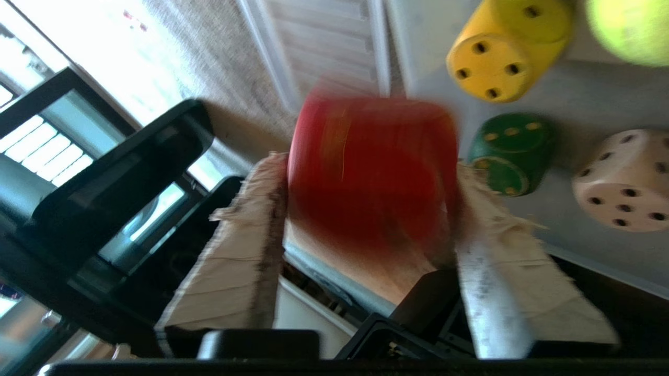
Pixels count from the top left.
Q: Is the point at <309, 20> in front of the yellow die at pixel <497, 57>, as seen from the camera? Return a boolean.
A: false
